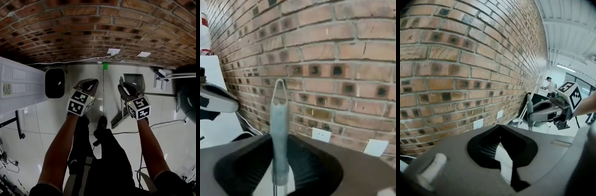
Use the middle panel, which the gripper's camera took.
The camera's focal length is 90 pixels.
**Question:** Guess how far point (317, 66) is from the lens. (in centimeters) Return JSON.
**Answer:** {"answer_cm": 31.8}

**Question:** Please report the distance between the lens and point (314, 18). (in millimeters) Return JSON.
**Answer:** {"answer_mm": 245}

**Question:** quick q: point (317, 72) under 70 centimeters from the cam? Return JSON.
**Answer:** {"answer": true}

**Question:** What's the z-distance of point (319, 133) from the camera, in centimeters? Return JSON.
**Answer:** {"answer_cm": 43.9}

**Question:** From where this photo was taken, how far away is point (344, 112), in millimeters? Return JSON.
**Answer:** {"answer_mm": 345}

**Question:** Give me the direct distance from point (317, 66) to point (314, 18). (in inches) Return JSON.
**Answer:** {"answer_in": 6.3}

